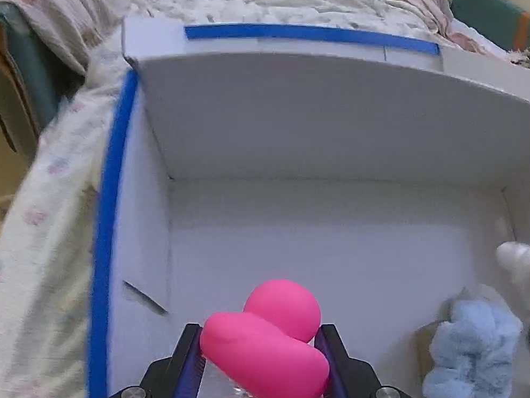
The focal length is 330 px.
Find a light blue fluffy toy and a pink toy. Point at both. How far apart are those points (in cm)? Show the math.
Light blue fluffy toy: pixel (472, 346), depth ≈ 16.4 cm
Pink toy: pixel (282, 302), depth ≈ 11.0 cm
Gap in the image plane ≈ 12.9 cm
Depth gap = 16.4 - 11.0 = 5.4 cm
Total distance = √(gap in the image plane² + depth gap²) = √(12.9² + 5.4²) = 14.0 cm
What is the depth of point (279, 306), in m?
0.11
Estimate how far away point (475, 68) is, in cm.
29.1
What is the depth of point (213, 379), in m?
0.21
